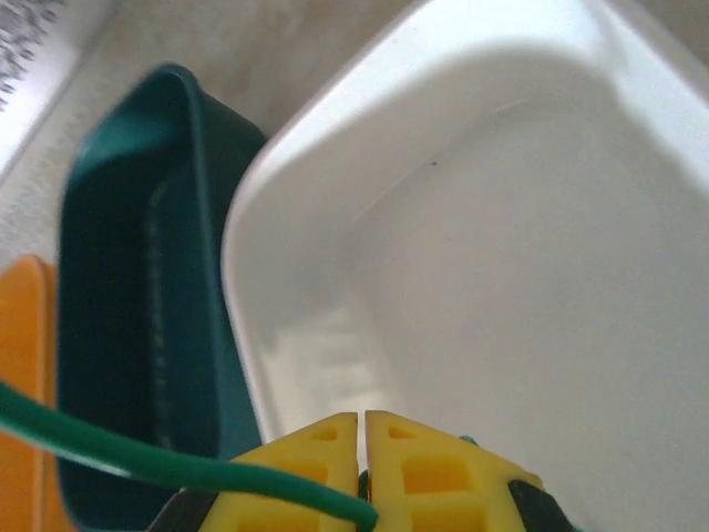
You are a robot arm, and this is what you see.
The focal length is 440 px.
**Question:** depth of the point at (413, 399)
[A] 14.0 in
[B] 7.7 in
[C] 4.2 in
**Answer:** [B] 7.7 in

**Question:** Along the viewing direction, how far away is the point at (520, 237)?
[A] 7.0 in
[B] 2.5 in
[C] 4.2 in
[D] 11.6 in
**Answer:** [A] 7.0 in

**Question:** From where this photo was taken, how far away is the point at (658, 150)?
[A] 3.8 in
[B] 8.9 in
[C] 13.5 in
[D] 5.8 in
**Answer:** [D] 5.8 in

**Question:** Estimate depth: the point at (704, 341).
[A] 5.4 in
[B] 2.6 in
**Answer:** [A] 5.4 in

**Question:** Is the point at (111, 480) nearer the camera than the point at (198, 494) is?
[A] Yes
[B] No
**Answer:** [B] No

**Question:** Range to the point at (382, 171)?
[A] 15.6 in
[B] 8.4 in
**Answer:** [B] 8.4 in

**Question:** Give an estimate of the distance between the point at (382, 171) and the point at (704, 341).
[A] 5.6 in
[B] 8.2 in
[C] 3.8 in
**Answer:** [A] 5.6 in

